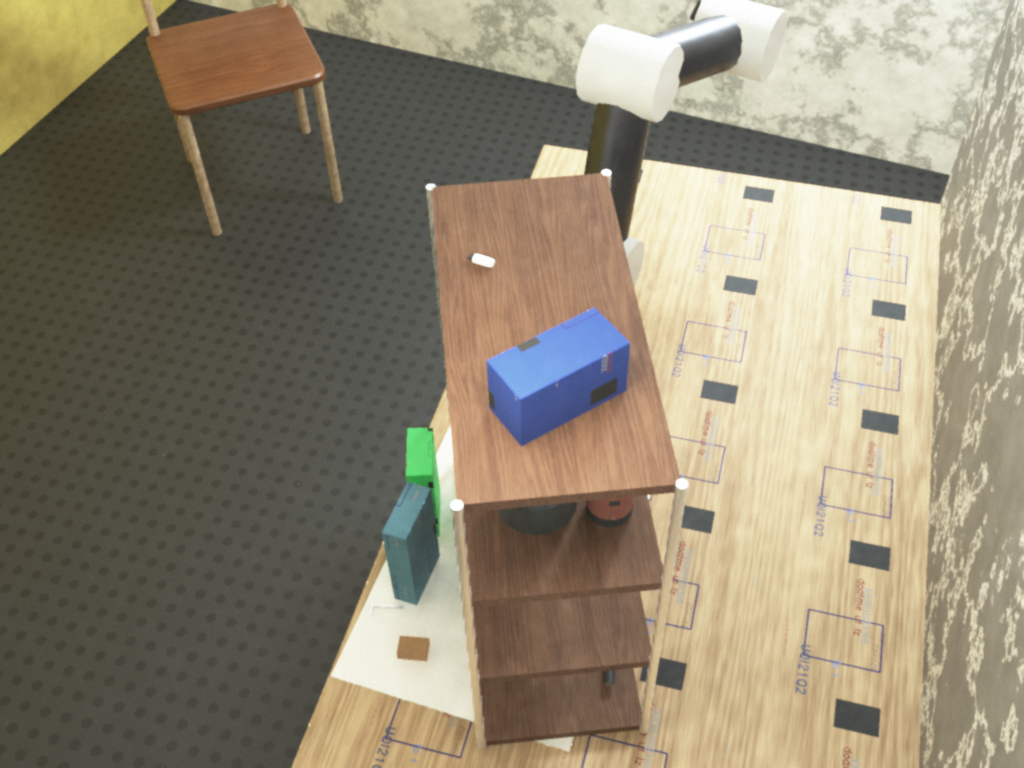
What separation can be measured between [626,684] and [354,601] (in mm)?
1179

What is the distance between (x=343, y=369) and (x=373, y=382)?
97 millimetres

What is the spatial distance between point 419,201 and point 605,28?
1.93 meters

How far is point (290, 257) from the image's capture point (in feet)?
10.97

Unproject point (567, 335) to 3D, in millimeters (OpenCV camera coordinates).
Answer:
(54, -47, 1109)

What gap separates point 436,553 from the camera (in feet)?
5.45

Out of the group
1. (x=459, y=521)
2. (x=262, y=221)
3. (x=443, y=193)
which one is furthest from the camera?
(x=262, y=221)

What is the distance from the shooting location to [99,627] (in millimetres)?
2556

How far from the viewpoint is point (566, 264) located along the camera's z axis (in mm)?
1281

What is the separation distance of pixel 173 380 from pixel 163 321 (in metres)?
0.23

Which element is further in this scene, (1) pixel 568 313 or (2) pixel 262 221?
(2) pixel 262 221

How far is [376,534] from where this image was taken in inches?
106.39

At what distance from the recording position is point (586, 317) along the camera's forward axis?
1124 millimetres

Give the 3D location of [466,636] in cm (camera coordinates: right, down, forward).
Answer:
(-5.0, 28.0, 125.5)

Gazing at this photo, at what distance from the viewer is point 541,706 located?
59.45 inches

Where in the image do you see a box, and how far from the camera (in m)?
(411, 543), 1.526 m

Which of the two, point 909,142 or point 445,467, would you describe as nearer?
point 445,467

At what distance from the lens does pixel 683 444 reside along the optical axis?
71.35 inches
